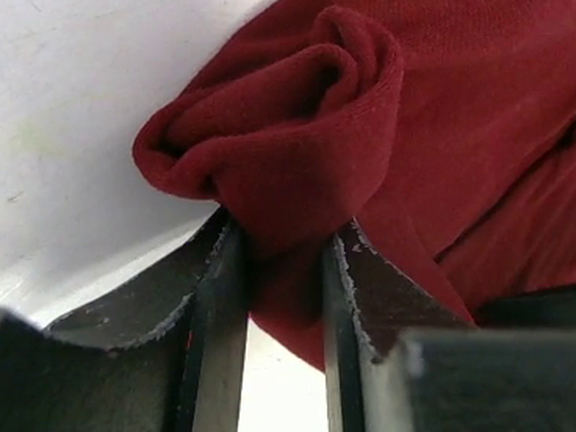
Input: Range to the small roll at (284, 126)? Use cm. Round it. Number only.
Output: 13
